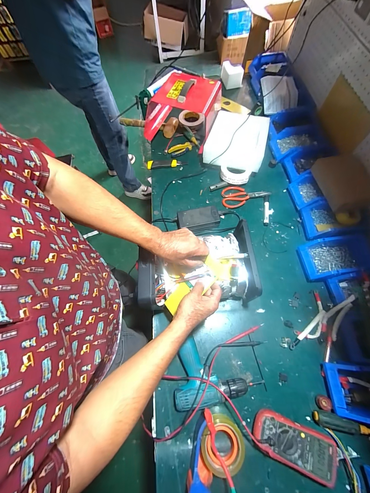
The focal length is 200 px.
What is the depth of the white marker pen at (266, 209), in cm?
74.2
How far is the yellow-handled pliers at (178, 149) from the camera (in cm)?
88.7
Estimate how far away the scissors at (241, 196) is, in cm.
77.8
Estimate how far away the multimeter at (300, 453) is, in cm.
46.7
